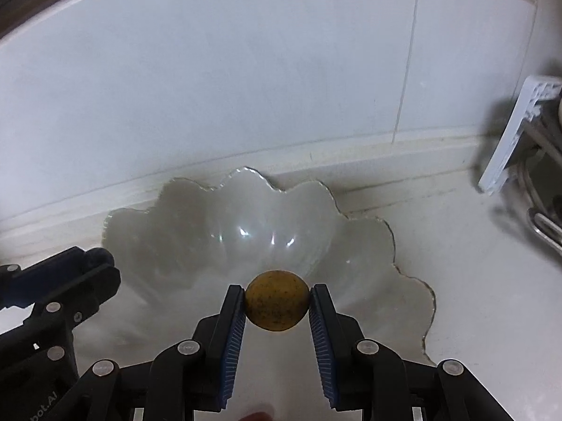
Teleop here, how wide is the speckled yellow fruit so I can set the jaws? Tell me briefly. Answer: The width of the speckled yellow fruit is 3 centimetres.
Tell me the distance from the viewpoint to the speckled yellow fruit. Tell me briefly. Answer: Looking through the camera, the speckled yellow fruit is about 11 centimetres away.
